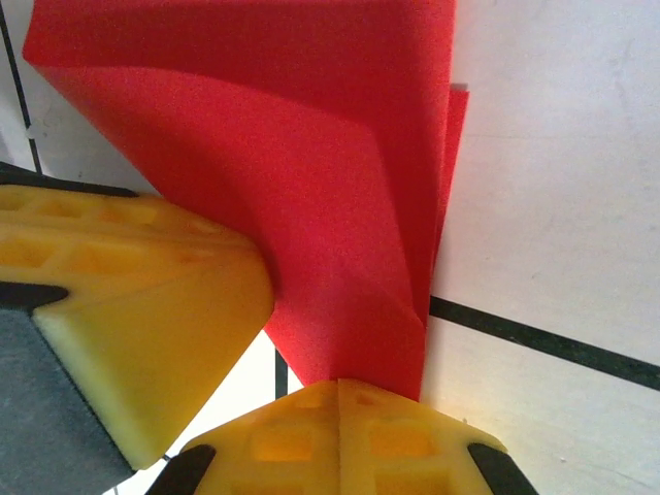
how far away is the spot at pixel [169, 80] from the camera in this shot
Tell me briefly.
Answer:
Looks like 3.1in.
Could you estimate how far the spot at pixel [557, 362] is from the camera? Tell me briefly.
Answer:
2.6in, roughly.
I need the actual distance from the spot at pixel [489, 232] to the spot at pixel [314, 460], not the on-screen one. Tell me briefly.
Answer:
The distance is about 1.7in.
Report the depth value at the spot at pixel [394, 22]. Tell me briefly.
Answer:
Roughly 2.3in.
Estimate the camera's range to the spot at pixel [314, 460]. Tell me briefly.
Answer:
It's about 2.4in away.
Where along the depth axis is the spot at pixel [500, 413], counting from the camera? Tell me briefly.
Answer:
It's 2.9in away.
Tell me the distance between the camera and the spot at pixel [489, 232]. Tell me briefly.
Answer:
It's about 2.5in away.
